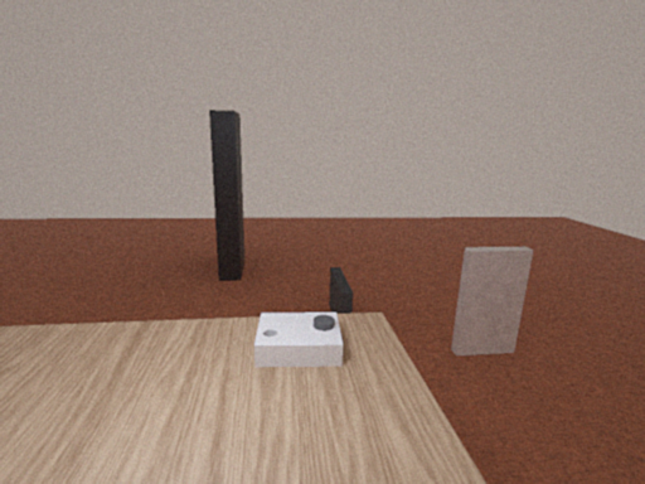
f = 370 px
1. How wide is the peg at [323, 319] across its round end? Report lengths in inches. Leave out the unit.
2.0
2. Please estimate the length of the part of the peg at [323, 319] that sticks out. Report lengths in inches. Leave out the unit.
0.6
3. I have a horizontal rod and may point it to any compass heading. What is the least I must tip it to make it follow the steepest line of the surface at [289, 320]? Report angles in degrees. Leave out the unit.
0
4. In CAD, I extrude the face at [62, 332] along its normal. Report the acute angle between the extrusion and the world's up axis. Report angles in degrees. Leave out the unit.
0
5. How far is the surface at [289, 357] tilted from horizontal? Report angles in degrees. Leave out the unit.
90
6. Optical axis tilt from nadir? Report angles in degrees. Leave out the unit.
74
